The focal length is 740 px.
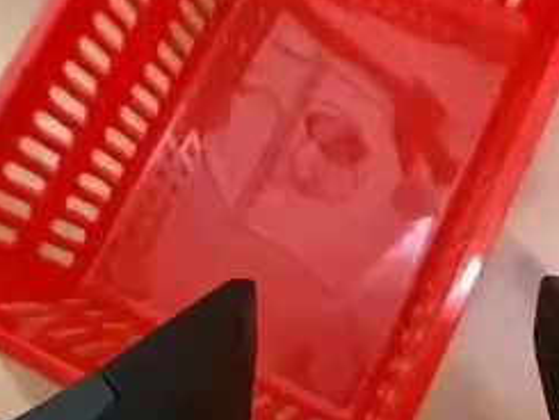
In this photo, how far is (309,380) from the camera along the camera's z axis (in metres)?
0.208

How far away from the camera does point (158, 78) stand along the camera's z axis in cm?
22.4

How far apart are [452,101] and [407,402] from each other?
104 millimetres

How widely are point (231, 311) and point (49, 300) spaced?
130 millimetres

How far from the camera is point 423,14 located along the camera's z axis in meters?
0.230

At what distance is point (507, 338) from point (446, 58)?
0.087 meters

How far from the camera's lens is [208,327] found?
8.7 centimetres

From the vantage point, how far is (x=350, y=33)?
0.234 m

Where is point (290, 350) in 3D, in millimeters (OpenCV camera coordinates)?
(4, 40, 211)

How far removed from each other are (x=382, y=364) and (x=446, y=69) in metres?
0.091

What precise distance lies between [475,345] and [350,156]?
6.6 centimetres

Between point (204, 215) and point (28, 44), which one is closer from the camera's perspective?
point (28, 44)

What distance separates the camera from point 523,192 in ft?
0.692

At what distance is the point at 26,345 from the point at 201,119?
0.095 m

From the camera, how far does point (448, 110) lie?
221 millimetres

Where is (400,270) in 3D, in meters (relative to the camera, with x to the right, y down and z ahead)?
(0.035, 0.017, 0.211)

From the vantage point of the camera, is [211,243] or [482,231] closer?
[482,231]

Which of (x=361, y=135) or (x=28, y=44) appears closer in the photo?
(x=28, y=44)

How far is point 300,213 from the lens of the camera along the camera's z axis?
0.727 feet

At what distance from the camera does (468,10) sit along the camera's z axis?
0.227 metres

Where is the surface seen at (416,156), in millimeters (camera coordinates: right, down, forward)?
(41, -16, 219)
